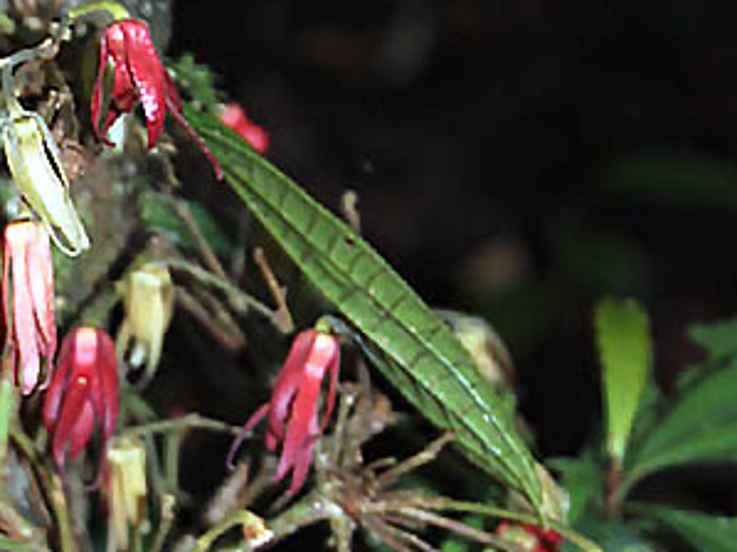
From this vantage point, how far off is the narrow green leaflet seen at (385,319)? Looks like 25.5in.
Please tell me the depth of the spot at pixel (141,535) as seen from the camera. The spot at pixel (141,535) sits about 28.4in away.
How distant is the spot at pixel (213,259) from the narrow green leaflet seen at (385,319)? Roughly 3.4in in a straight line.
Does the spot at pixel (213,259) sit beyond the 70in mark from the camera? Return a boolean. False
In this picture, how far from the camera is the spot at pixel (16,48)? I'd estimate 26.8in.
